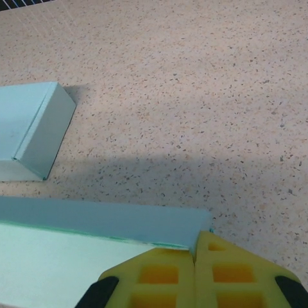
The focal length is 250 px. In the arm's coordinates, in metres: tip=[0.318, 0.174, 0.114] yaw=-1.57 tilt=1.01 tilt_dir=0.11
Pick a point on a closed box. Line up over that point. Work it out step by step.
Closed box: at (20, 128)
Where the gripper would land: (195, 249)
Offset right in the image ≈ -0.188 m
Offset up in the image ≈ 0.135 m
Image right, in the arm's axes = (cos(yaw), sin(yaw)) = (cos(-1.57), sin(-1.57)) = (0.001, -1.000)
Image up, in the arm's axes = (-sin(yaw), cos(yaw)) = (1.000, 0.001)
Move = offset right · image right + offset up · image up = -0.188 · (0.001, -1.000) + 0.135 · (1.000, 0.001) = (0.135, 0.188) m
Goal = tip + move = (0.318, 0.174) + (0.135, 0.188) = (0.453, 0.362) m
Distance to move = √(0.135² + 0.188²) = 0.231 m
Already lined up (within 0.02 m)? 0.231 ≥ 0.02, so no
